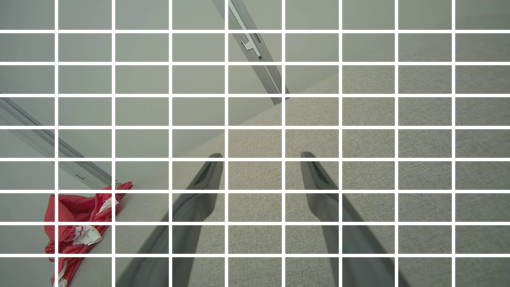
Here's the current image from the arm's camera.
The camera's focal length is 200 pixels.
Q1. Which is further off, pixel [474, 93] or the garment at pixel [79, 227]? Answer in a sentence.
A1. Of pixel [474, 93] and the garment at pixel [79, 227], the more distant from the viewpoint is the garment at pixel [79, 227].

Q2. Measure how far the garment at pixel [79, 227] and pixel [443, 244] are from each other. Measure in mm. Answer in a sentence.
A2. Taking depth into account, the garment at pixel [79, 227] and pixel [443, 244] are 636 millimetres apart.

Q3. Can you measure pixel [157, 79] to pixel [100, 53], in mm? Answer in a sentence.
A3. The vector from pixel [157, 79] to pixel [100, 53] has a length of 216 millimetres.

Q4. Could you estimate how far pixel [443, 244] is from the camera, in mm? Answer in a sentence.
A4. The z-distance from the camera to pixel [443, 244] is 144 millimetres.

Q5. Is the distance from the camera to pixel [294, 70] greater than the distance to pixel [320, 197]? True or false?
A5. True

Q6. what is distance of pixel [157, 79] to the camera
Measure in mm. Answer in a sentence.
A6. The depth at pixel [157, 79] is 744 millimetres.

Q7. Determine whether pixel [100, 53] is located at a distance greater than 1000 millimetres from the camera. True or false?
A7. False

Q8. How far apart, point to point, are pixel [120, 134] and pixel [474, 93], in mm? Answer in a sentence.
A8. The distance separating pixel [120, 134] and pixel [474, 93] is roughly 1100 millimetres.

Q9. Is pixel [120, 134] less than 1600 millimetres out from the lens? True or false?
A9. True

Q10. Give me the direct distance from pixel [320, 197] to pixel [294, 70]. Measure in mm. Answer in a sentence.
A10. Pixel [320, 197] and pixel [294, 70] are 702 millimetres apart.

